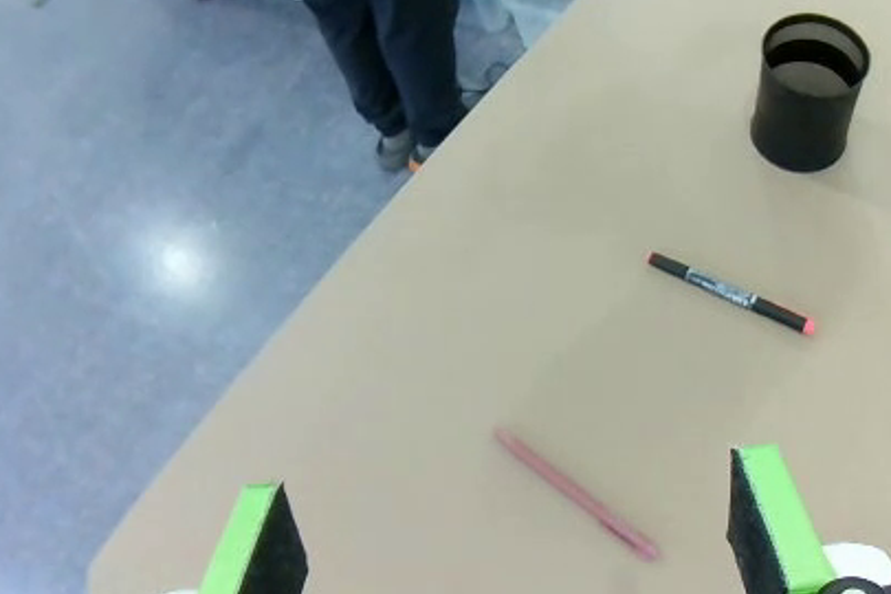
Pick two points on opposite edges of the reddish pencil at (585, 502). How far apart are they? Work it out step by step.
Real span ≈ 14.3 cm
Opposite edges: (495, 432), (657, 558)
Span in pixels = sqrt((657 - 495)^2 + (558 - 432)^2) = 205 px
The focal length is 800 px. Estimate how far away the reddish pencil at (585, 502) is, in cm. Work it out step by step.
Depth = focal length * real span / span in pixels = 800 * 14.3 / 205 = 55.8 cm
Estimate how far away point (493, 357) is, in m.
0.59
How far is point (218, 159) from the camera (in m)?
1.97
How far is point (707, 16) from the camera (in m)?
0.70
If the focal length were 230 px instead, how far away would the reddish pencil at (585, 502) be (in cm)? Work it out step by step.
Depth = focal length * real span / span in pixels = 230 * 14.3 / 205 = 16.0 cm
